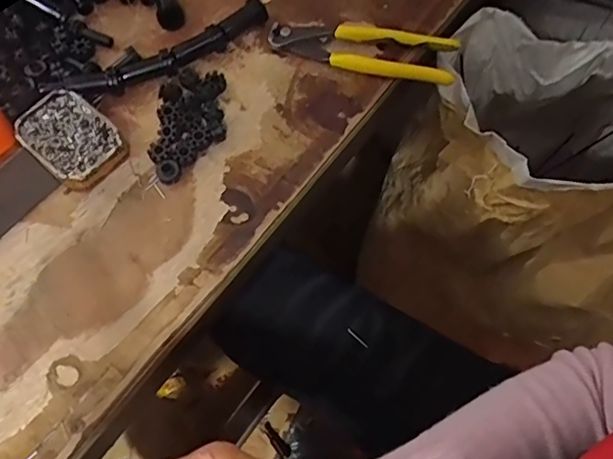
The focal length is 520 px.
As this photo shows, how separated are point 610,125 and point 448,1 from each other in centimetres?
33.8

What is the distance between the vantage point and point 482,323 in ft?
2.075

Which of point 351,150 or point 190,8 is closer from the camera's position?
point 190,8

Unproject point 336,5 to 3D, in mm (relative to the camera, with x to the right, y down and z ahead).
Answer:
(28, -212, 498)

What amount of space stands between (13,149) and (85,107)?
0.067 meters

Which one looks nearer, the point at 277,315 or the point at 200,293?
the point at 200,293

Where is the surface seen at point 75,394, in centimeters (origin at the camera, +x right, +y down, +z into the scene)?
(-15.7, 11.2, 35.7)

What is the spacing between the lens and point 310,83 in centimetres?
45.6

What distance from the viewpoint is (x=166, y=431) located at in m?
1.017

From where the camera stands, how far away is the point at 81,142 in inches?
16.84

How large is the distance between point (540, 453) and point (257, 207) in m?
0.256

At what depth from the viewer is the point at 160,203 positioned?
0.417 metres

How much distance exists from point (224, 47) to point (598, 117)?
1.583ft

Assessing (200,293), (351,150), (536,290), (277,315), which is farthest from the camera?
(351,150)

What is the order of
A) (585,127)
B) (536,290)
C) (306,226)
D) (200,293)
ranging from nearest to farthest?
(200,293) → (536,290) → (585,127) → (306,226)

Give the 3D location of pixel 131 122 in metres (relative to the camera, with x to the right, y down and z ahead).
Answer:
(-0.150, -0.092, 0.449)

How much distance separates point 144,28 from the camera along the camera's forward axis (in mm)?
494

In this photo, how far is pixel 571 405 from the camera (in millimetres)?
350

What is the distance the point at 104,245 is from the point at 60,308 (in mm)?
56

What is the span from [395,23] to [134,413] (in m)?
0.862

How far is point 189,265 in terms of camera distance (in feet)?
1.295

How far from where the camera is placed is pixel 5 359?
0.369 meters

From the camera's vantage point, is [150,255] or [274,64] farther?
[274,64]
